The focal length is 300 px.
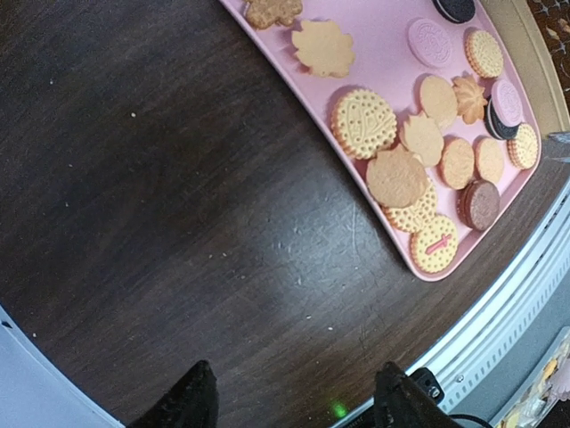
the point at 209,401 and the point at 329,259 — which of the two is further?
the point at 329,259

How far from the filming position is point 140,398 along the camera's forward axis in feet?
0.64

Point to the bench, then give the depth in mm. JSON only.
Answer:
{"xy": [178, 223], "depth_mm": 183}

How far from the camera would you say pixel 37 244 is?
0.16m

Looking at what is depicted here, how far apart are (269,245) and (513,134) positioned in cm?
24.8

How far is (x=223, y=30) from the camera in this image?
0.17 metres

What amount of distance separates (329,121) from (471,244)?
0.16 metres

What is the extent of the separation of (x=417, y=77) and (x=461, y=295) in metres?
0.20

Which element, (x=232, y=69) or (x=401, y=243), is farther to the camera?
(x=401, y=243)

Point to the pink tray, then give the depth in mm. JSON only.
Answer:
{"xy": [374, 36], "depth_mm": 188}

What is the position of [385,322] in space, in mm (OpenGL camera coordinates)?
(78, -84, -237)

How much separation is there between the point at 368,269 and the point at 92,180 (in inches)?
8.16

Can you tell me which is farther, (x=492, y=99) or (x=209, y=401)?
(x=492, y=99)

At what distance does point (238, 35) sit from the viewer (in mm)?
170

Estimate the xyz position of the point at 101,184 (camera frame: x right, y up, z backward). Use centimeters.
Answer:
(-12.3, 2.5, -16.6)

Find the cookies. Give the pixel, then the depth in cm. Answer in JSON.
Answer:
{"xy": [396, 176], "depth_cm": 18.7}

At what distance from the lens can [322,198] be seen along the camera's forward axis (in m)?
0.20

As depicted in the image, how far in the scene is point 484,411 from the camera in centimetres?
32.0

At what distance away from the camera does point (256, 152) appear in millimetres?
188

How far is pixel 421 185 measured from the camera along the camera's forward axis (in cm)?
18.3
